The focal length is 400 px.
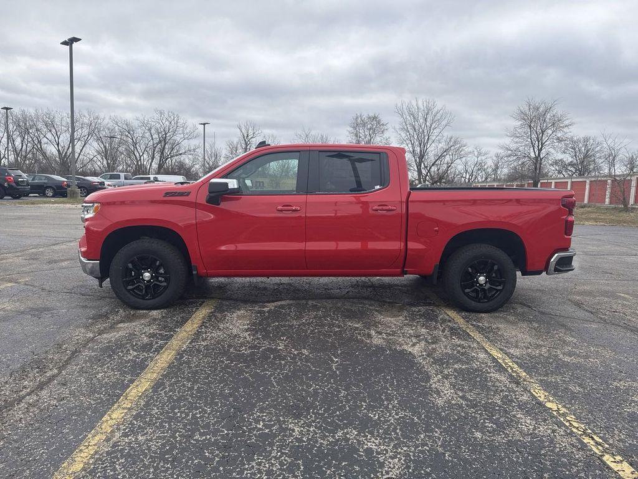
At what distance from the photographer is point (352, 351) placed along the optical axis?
3.45 m

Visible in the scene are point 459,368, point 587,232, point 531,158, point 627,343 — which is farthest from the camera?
point 531,158

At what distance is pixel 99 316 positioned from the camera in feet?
14.0

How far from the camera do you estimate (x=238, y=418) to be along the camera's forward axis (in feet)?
8.14

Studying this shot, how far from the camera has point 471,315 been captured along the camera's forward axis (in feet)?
14.6

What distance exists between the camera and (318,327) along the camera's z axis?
3984 mm

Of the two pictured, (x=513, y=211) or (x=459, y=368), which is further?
(x=513, y=211)

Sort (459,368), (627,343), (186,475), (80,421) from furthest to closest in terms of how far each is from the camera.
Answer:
(627,343), (459,368), (80,421), (186,475)

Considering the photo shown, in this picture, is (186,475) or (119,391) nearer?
(186,475)

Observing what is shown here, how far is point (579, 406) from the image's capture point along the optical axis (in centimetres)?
266

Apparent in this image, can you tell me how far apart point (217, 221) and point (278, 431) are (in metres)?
2.45

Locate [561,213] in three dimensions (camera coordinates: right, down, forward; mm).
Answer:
(2646, -283, 4359)

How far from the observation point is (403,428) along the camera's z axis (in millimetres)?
2412

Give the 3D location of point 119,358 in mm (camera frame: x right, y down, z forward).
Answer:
(-1631, 975, 3258)

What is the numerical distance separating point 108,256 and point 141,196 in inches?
33.2

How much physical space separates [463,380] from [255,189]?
9.01ft

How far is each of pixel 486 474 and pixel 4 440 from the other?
2.64 metres

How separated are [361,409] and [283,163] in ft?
9.00

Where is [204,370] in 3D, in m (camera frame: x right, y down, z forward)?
(-0.89, 1.01, 3.07)

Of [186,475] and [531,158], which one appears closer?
[186,475]

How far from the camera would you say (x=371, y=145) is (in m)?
4.57

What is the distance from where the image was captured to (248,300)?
4918 millimetres

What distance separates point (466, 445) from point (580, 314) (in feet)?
10.5
